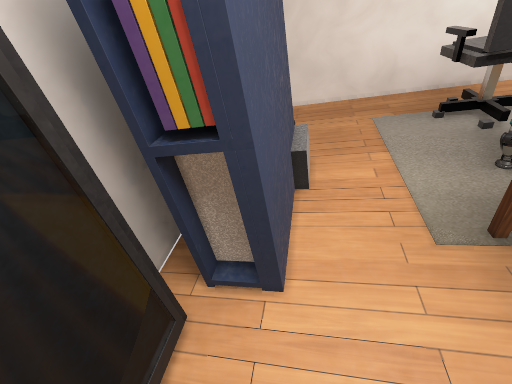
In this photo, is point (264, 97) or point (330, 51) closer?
point (264, 97)

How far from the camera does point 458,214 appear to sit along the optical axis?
129.3 centimetres

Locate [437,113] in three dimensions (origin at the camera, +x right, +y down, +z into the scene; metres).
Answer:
(1.623, -0.702, 2.204)

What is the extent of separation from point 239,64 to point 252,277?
894 millimetres

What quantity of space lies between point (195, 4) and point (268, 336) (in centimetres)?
109.0

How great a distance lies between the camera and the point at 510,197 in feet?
3.377

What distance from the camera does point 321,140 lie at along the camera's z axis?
2.302 meters

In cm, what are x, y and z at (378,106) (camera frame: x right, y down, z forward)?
(135.7, -94.7, 273.0)

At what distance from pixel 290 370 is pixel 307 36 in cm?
309.4

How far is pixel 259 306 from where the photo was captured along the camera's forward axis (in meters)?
1.087

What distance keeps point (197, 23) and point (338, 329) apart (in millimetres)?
1091

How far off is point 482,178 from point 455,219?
0.454m

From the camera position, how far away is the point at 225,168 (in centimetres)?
89.6

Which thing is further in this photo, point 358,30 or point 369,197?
point 358,30

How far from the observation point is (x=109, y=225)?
683mm

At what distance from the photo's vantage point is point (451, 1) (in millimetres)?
2397

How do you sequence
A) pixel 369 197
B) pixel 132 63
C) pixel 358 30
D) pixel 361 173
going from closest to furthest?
pixel 132 63, pixel 369 197, pixel 361 173, pixel 358 30

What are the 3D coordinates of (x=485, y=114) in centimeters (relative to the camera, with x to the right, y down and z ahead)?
(197.6, -66.7, 212.2)

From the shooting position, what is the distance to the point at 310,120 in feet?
9.042

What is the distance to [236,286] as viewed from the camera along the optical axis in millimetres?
1190

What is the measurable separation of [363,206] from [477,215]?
0.538 meters

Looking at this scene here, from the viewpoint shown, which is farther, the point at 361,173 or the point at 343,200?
the point at 361,173

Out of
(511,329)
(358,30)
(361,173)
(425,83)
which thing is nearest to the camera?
(511,329)
